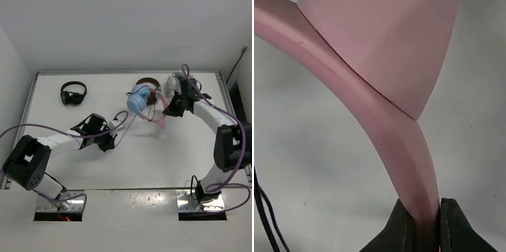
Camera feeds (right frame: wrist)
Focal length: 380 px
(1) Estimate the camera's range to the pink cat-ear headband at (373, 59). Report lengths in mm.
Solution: 107
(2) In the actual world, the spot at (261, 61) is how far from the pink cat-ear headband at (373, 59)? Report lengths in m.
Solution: 0.256
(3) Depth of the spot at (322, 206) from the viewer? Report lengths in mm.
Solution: 364
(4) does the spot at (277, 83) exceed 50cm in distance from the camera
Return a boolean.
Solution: False
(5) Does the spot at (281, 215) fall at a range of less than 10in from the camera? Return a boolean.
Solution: False
